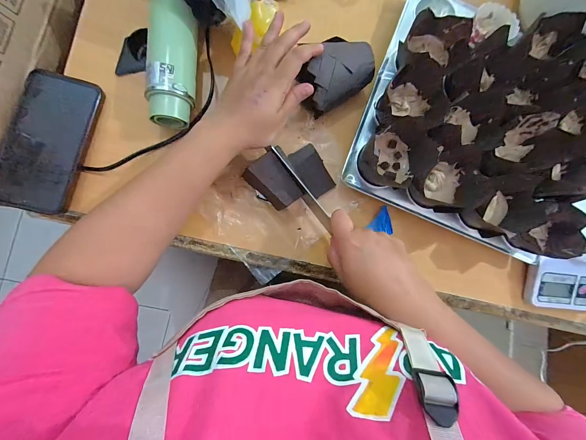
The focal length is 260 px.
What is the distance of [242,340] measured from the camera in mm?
202

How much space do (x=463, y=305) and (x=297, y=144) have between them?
0.335 m

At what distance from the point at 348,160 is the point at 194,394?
0.956 ft

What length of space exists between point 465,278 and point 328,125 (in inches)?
11.78

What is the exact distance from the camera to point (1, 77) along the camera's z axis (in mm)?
302

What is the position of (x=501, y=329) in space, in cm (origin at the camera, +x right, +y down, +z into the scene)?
(66.0, 34.5, 82.5)

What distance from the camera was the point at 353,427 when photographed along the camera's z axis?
0.558ft

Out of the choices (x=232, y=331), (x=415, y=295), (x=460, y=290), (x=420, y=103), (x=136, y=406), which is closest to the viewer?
(x=136, y=406)

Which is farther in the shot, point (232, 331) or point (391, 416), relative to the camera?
point (232, 331)

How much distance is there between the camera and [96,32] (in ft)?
1.070

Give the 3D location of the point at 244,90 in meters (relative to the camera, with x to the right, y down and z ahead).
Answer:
(-0.052, -0.140, 0.281)

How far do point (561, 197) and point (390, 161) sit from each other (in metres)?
0.214

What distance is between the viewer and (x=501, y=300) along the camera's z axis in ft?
1.277

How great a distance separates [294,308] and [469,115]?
336mm

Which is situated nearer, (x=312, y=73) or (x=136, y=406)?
(x=136, y=406)

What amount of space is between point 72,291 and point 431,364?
0.976 feet

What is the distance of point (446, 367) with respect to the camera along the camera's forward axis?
20.4cm

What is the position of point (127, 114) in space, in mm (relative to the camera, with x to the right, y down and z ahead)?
(-213, -135, 335)

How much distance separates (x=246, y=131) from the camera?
28.1 cm

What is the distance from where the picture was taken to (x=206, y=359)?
0.190 m

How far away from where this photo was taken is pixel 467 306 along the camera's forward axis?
0.382m

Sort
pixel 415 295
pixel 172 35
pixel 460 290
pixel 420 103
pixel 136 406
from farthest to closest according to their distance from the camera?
pixel 460 290 → pixel 420 103 → pixel 172 35 → pixel 415 295 → pixel 136 406

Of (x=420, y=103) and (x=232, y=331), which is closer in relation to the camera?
(x=232, y=331)
